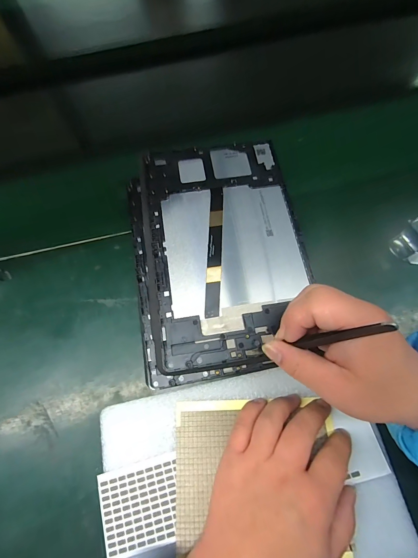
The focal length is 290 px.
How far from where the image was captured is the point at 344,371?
18.8 cm

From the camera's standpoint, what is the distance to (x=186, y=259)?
28.4cm

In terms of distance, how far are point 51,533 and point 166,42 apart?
108.2cm

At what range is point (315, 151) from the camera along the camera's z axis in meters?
0.80

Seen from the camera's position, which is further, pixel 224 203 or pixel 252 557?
pixel 224 203

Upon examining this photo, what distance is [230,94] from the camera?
868 mm

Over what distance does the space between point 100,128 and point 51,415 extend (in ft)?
2.90

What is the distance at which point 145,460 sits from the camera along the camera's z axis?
25.6 cm

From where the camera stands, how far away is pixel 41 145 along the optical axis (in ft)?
3.75

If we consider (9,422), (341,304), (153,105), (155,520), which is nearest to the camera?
(341,304)

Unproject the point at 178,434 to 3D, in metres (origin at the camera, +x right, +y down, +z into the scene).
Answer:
(-0.028, 0.141, 0.259)

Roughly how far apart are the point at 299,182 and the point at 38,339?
0.82m

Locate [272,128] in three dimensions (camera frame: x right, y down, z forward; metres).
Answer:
(0.194, -0.464, 0.879)

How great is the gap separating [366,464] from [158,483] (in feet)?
0.60

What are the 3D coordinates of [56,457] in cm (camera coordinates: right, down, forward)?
(-14.2, 16.7, 26.6)

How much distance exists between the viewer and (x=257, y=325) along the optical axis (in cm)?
25.7

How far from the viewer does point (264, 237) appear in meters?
0.29

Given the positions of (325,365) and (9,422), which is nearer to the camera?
(325,365)

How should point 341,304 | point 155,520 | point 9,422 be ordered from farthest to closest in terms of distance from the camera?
point 9,422 > point 155,520 > point 341,304

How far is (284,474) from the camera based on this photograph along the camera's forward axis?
210 millimetres

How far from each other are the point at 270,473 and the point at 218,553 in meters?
0.06

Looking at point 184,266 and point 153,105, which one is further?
point 153,105

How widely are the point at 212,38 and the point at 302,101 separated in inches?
12.27
